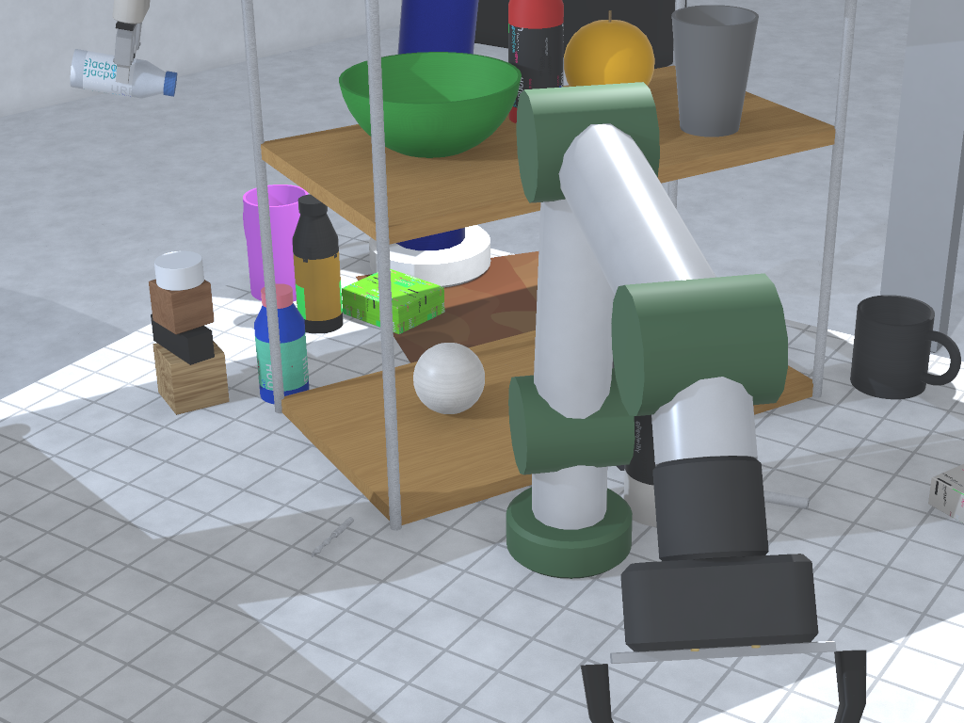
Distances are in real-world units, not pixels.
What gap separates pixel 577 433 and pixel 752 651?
1.150 ft

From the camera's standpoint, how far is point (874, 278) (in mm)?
3399

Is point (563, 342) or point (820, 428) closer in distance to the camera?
point (563, 342)

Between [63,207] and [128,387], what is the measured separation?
2.404m

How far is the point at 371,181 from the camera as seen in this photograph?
131.5cm

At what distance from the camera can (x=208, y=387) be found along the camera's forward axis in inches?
60.22

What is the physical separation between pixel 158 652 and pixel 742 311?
0.540m

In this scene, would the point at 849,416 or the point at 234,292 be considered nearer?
the point at 849,416

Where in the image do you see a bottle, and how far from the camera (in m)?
(287,343), 1.513 m

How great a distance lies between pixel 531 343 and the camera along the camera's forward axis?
1621mm

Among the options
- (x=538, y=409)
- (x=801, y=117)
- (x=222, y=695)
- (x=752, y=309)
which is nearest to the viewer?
(x=752, y=309)

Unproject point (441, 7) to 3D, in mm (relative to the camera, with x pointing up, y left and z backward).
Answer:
(369, 43, -1657)

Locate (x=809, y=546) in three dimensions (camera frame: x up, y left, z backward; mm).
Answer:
(-152, -268, -1304)

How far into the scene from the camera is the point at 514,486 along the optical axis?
54.64 inches

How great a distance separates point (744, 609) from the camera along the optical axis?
0.885 metres

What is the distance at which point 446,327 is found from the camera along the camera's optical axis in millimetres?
1692

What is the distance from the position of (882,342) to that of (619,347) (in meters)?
0.632

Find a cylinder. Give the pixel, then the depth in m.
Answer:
[179,270], 1.473 m

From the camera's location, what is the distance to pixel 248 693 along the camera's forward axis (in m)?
1.143
